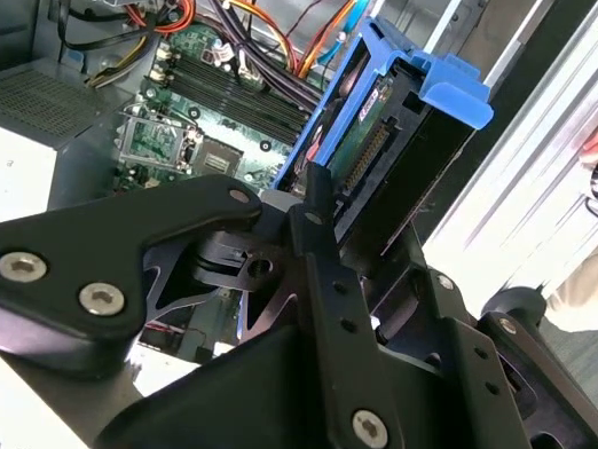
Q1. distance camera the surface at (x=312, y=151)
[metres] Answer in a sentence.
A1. The distance between the lens and the surface at (x=312, y=151) is 0.180 m.

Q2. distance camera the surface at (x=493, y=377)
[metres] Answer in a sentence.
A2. The distance between the lens and the surface at (x=493, y=377) is 0.086 m.

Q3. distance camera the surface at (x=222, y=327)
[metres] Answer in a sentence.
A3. The distance between the lens and the surface at (x=222, y=327) is 0.460 m.

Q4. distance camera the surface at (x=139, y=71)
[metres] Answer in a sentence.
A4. The distance between the lens and the surface at (x=139, y=71) is 0.438 m.

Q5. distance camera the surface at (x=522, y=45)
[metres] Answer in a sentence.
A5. The distance between the lens and the surface at (x=522, y=45) is 0.257 m.

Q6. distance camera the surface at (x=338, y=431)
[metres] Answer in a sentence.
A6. The distance between the lens and the surface at (x=338, y=431) is 0.061 m.

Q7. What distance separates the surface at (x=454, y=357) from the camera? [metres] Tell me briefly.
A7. The depth at the surface at (x=454, y=357) is 0.088 m.

